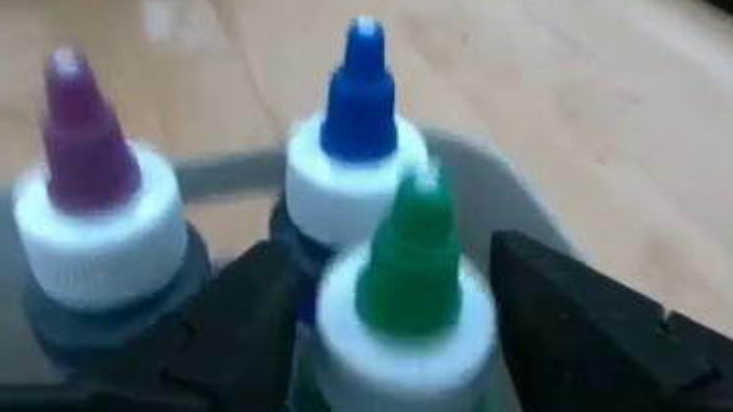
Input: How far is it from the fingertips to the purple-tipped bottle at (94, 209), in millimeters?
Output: 50 mm
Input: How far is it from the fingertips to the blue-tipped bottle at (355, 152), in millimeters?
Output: 20 mm
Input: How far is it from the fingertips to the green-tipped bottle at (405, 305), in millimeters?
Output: 23 mm
